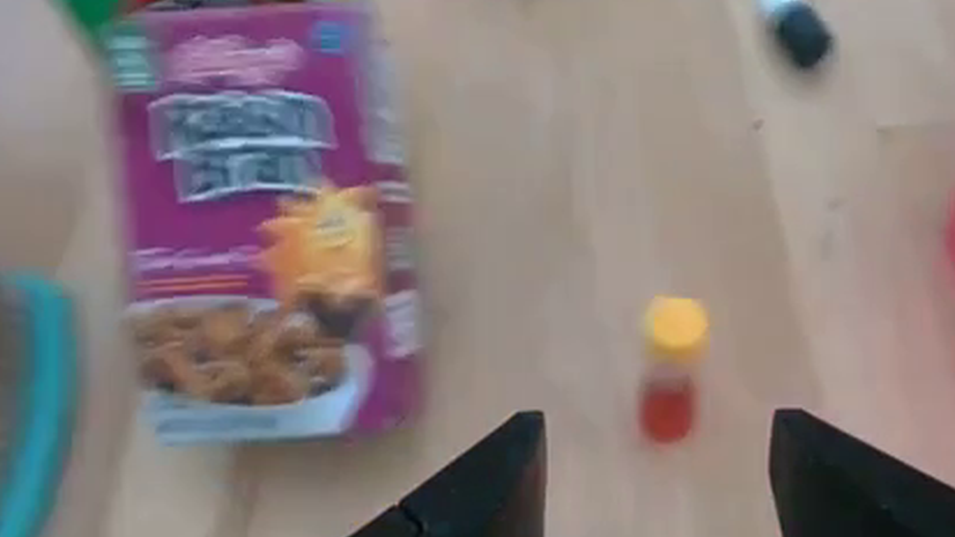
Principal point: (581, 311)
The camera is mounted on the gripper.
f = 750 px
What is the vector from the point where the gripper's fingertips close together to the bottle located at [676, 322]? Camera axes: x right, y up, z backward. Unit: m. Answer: (0.013, 0.016, -0.084)
